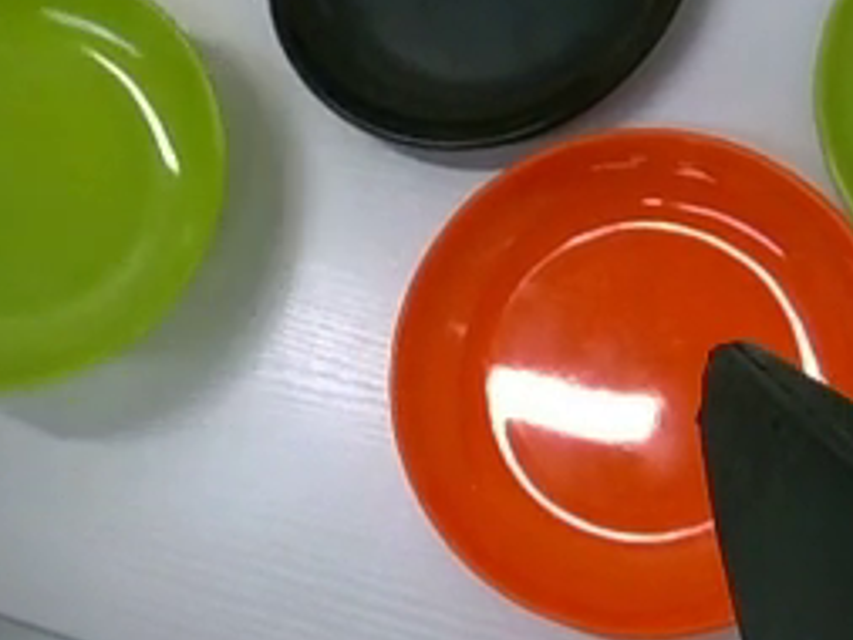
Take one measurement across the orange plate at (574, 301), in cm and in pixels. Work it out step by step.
Real span ~ 15.0 cm
Opposite edges: (472, 564), (791, 177)
Apparent span = sqrt((791 - 472)**2 + (564 - 177)**2) = 502 px
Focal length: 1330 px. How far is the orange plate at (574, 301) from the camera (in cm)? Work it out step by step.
Depth = focal length * real span / apparent span = 1330 * 15.0 / 502 = 39.7 cm
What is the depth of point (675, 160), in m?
0.411
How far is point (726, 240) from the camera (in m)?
0.406
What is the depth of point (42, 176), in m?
0.456
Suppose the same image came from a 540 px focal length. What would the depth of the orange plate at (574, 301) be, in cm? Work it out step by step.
Depth = focal length * real span / apparent span = 540 * 15.0 / 502 = 16.1 cm
